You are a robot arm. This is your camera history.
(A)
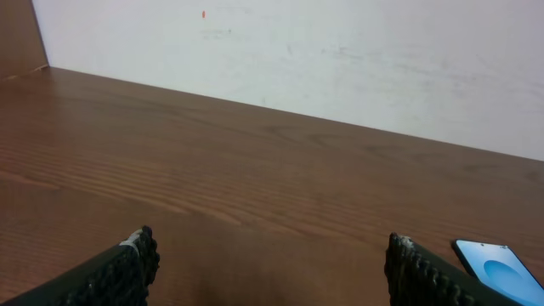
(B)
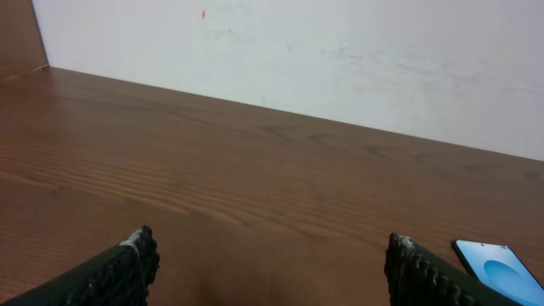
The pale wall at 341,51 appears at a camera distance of 0.543 meters.
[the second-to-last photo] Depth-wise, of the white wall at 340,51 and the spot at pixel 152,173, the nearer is the spot at pixel 152,173.
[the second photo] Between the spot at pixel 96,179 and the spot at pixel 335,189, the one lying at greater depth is the spot at pixel 335,189.
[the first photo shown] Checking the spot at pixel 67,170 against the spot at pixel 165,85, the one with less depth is the spot at pixel 67,170.
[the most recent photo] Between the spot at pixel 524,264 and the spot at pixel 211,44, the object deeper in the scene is the spot at pixel 211,44.
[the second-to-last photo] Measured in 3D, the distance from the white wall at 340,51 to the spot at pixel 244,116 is 0.229 meters.
